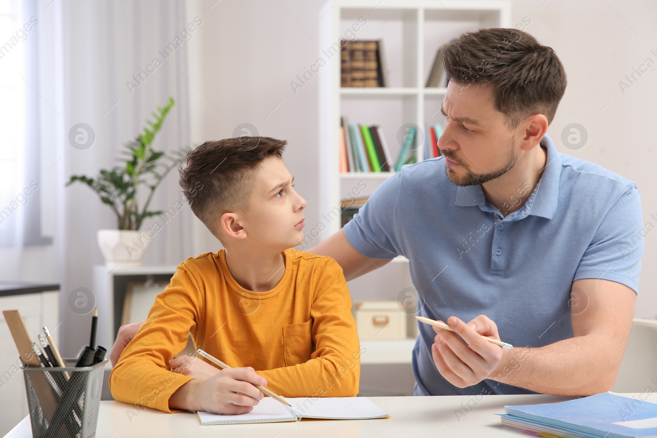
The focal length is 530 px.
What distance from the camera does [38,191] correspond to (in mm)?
2703

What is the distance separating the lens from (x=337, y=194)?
8.92 ft

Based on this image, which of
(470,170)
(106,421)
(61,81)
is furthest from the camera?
(61,81)

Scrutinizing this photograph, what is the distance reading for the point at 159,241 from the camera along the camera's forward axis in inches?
121

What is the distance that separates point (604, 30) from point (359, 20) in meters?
1.38

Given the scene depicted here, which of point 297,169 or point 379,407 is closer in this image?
point 379,407

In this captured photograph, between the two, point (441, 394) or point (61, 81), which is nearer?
point (441, 394)

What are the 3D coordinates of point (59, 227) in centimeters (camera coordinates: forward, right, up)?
(280, -141, -4)

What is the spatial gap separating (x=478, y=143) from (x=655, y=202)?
86.0 inches

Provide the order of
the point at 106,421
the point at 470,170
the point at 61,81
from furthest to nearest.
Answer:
the point at 61,81
the point at 470,170
the point at 106,421

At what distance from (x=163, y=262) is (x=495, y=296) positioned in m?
2.28

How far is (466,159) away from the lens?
1266 mm

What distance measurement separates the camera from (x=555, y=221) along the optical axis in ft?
4.12

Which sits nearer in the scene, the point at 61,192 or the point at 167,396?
the point at 167,396

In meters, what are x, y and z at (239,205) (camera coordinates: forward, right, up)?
(1.17, -0.20, 0.03)

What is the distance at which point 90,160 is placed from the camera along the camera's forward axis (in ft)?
9.50

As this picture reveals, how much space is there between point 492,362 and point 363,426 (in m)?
0.23

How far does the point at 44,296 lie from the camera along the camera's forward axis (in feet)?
7.02

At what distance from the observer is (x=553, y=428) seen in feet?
2.51

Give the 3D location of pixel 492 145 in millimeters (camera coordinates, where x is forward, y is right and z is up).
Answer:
(1262, 387, 174)

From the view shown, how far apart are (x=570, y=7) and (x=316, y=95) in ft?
5.01

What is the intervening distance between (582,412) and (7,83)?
9.05 feet

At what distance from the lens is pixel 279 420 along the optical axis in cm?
82
